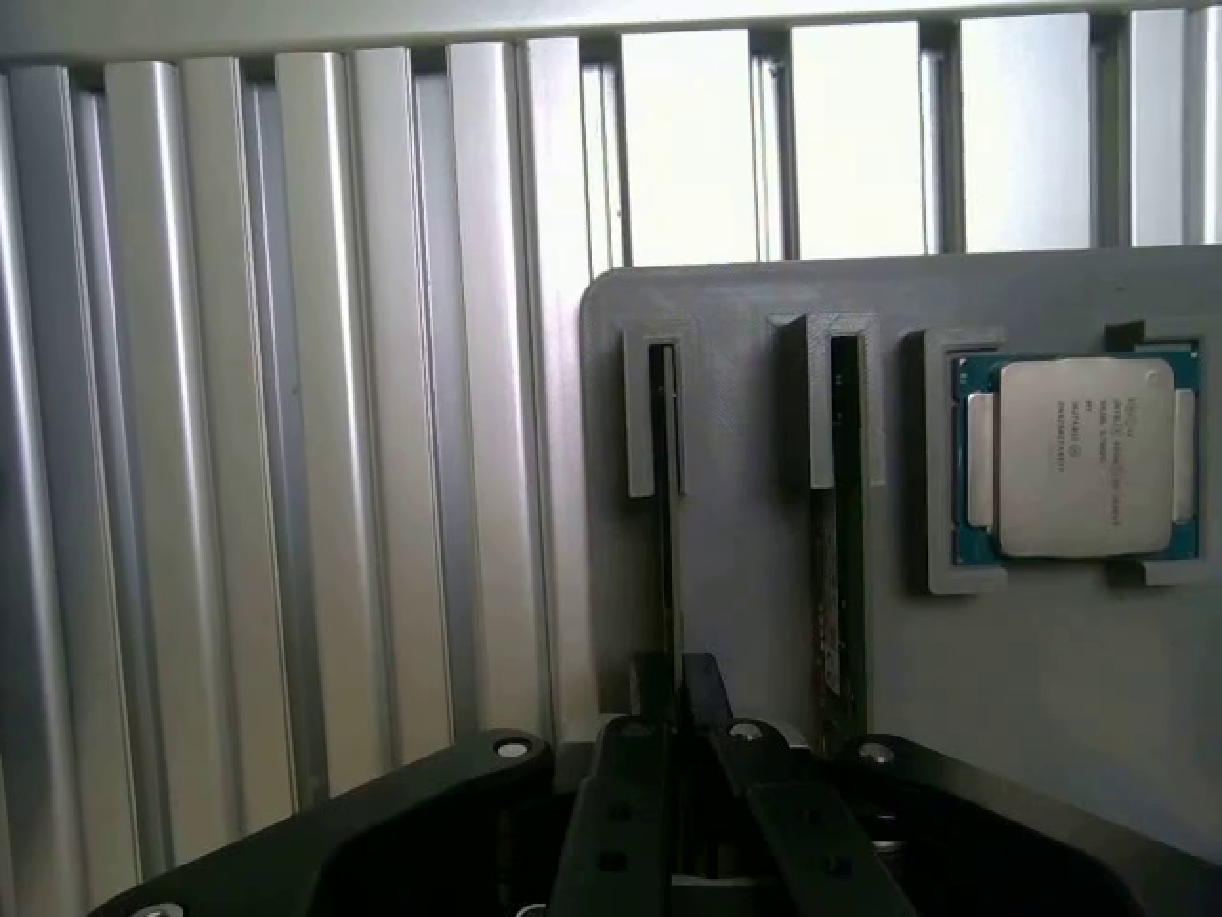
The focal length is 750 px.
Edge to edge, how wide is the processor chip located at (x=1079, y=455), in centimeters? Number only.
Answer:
3.8
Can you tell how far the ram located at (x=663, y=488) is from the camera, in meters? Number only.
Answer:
0.157
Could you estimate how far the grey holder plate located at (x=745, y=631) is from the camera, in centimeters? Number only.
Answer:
17.2
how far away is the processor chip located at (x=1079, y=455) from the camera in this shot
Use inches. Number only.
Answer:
6.1
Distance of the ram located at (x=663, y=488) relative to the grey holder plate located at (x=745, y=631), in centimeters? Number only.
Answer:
4.2
